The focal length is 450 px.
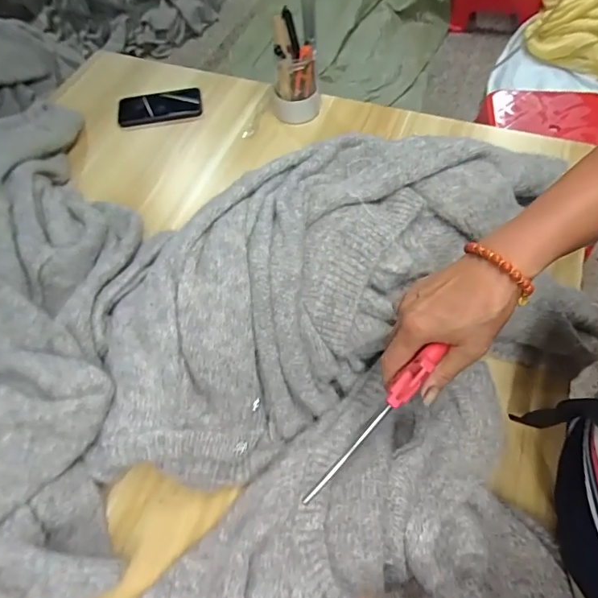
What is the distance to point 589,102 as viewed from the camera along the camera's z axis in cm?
111.8

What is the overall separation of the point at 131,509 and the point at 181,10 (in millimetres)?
2339

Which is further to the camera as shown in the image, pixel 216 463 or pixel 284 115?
pixel 284 115

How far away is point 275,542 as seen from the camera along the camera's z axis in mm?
412

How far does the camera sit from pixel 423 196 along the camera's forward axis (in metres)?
0.523

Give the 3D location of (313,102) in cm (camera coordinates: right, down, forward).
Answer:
(2.5, -34.0, 78.0)

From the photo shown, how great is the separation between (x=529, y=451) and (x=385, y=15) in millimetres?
2193

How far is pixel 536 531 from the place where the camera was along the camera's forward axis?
1.457 ft

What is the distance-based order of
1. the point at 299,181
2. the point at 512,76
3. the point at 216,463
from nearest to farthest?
the point at 216,463
the point at 299,181
the point at 512,76

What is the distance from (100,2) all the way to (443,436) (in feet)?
8.230

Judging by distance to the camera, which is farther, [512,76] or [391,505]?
[512,76]

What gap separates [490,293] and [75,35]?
2.402 m

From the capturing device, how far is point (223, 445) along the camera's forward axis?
18.25 inches

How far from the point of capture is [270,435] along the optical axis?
0.496 meters

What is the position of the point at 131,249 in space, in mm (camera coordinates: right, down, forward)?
(-220, -65, 592)

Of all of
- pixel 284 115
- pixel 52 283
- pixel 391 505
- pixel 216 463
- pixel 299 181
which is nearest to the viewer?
pixel 391 505

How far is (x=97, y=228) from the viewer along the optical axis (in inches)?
24.18

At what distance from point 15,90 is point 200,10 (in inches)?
50.27

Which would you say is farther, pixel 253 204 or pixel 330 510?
pixel 253 204

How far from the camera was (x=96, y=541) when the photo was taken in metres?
0.487

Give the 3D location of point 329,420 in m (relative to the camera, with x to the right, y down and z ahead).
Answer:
(0.033, 0.130, 0.482)

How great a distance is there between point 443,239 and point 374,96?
1611mm

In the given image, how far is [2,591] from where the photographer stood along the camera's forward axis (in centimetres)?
42.3
